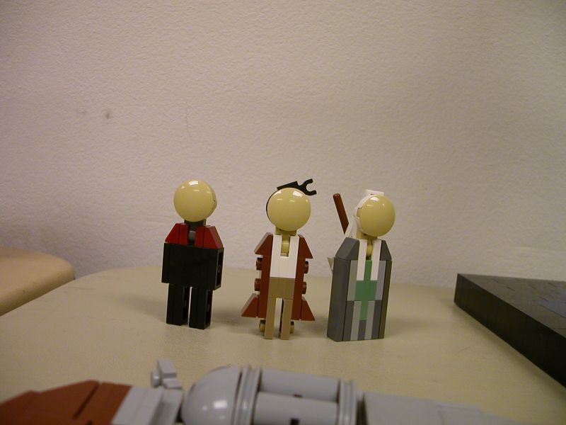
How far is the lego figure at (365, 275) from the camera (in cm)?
24.2
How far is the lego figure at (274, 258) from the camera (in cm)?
23.0
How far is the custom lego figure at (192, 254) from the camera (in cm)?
23.7
